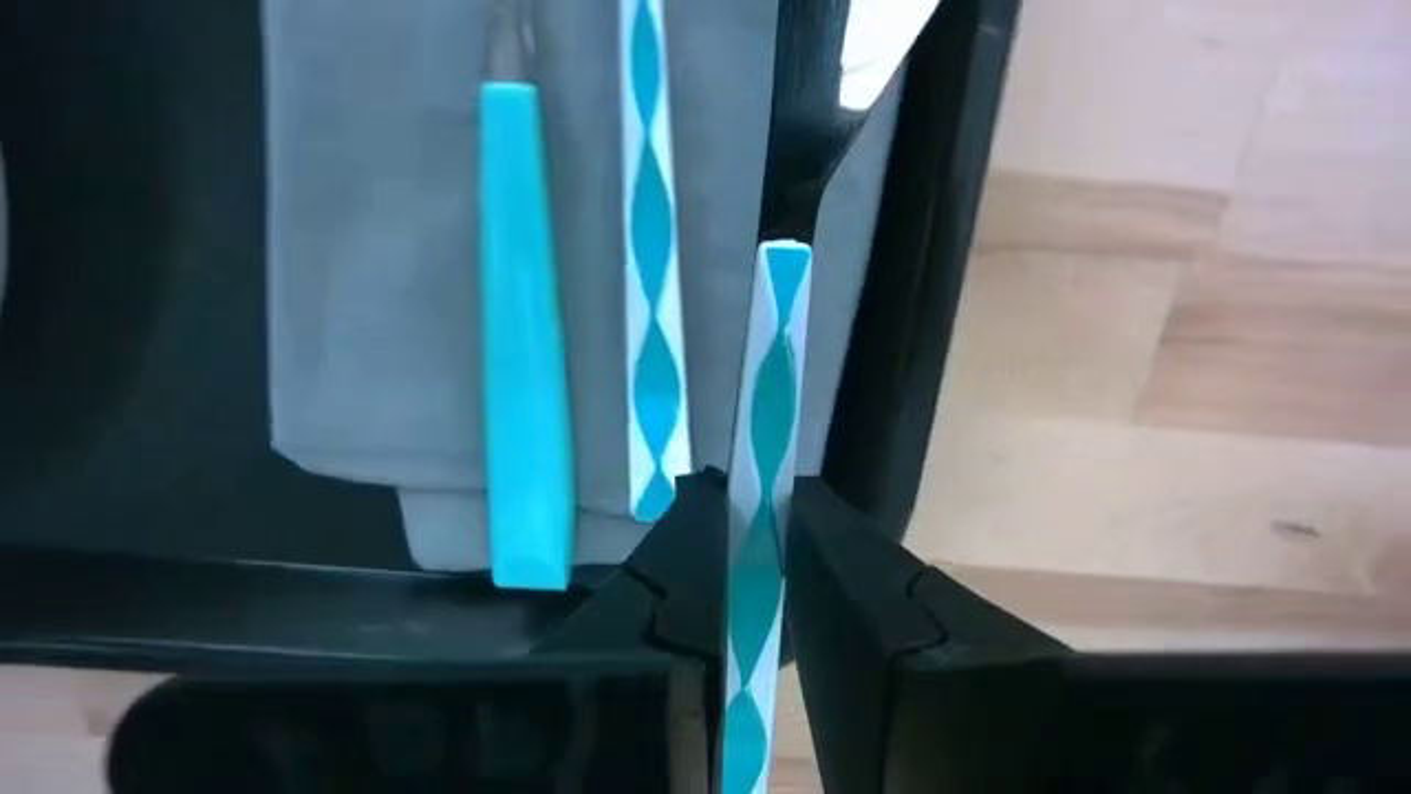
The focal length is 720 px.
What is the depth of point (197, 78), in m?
0.143
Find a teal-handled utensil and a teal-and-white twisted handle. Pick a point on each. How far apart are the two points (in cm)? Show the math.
Teal-handled utensil: pixel (532, 499), depth ≈ 15.8 cm
Teal-and-white twisted handle: pixel (772, 382), depth ≈ 9.4 cm
Gap across the image ≈ 5.3 cm
Depth gap = 15.8 − 9.4 = 6.4 cm
Total distance = √(gap across the image² + depth gap²) = √(5.3² + 6.4²) = 8.3 cm
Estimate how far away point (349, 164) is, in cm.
14.1
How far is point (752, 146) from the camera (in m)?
0.139
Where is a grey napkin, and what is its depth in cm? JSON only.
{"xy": [369, 58], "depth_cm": 13.4}
